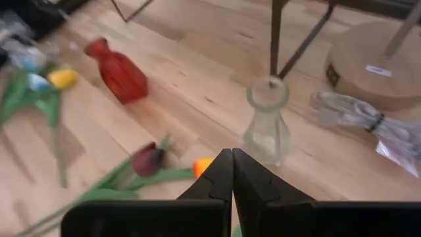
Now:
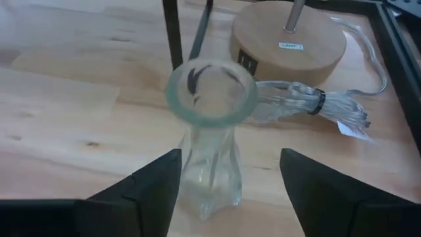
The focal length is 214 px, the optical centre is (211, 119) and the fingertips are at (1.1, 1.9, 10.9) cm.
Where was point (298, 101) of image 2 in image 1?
[357, 117]
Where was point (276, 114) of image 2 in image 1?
[335, 121]
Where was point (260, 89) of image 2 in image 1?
[327, 99]
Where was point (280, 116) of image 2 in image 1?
[338, 123]
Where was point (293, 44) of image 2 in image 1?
[381, 69]
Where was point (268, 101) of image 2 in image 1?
[333, 109]
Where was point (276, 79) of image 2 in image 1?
[350, 95]
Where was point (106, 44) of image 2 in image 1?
[235, 37]
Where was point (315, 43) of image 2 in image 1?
[406, 73]
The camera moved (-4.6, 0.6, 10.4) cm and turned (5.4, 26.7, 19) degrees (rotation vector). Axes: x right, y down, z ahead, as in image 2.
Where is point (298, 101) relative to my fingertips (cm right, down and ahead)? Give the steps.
In image 1: (357, 117)
Lens distortion: small
Without the rotation = (357, 117) rotated by (-5.4, -26.7, -19) degrees = (237, 111)
Disparity in x = 237 - 298 = -61 px
Pixels from centre = 237 - 211 = 26 px
Depth = (focal length × move right - pixels from centre × move ahead) / disparity = (214 × (-4.6) - 26 × 10.4) / (-61) = (-984.4 - 270.4) / (-61) = -1254.8 / (-61) = 20.6 cm
Right of the camera = (x - centre x) × depth / focal length = (298 - 211) × 20.6 / 214 = 8.4 cm
Down from the camera = (y - centre y) × depth / focal length = (101 - 119) × 20.6 / 214 = -1.7 cm
Offset = (right, down, depth) - fingertips = (8.4, -1.7, 20.6) - (1.1, 1.9, 10.9) = (7.3, -3.6, 9.7) cm
Between the fingers? no
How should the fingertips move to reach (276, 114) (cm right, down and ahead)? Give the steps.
In image 1: (335, 121)
Lens distortion: small
Without the rotation = (335, 121) rotated by (-5.4, -26.7, -19) degrees = (223, 120)
Disparity in x = 223 - 276 = -53 px
Pixels from centre = 223 - 211 = 12 px
Depth = (focal length × move right - pixels from centre × move ahead) / disparity = (214 × (-4.6) - 12 × 10.4) / (-53) = (-984.4 - 124.8) / (-53) = -1109.2 / (-53) = 20.9 cm
Right of the camera = (x - centre x) × depth / focal length = (276 - 211) × 20.9 / 214 = 6.3 cm
Down from the camera = (y - centre y) × depth / focal length = (114 - 119) × 20.9 / 214 = -0.5 cm
Offset = (right, down, depth) - fingertips = (6.3, -0.5, 20.9) - (1.1, 1.9, 10.9) = (5.2, -2.4, 10.0) cm
Between the fingers? no
